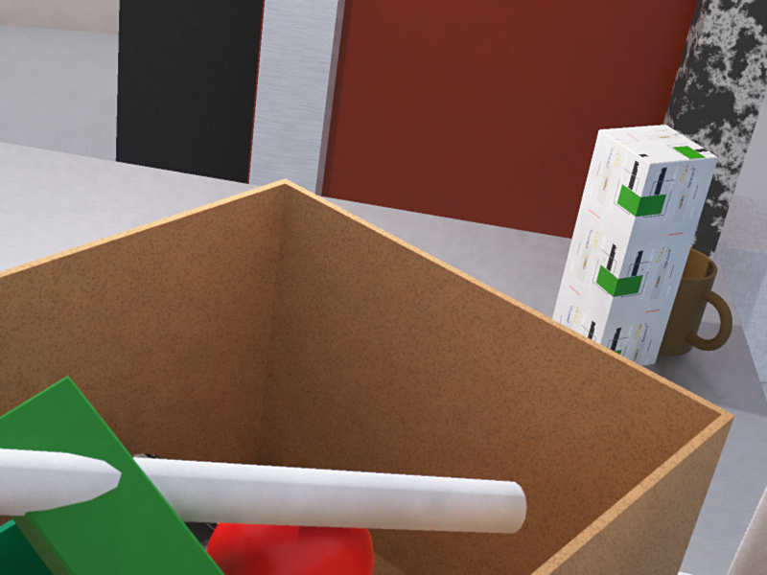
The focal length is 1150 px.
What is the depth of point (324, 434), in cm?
73.4
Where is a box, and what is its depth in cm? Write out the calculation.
Position in the image: (633, 238)
Edge pixels: (576, 221), (687, 255)
Size in pixels = √((687 − 576)² + (255 − 221)²) = 116 px
Actual size ≈ 9.3 cm
Distance from the camera = focal length × actual size / size in pixels = 1150 × 9.3 / 116 = 92.2 cm
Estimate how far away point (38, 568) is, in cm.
51.9
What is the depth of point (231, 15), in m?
2.21
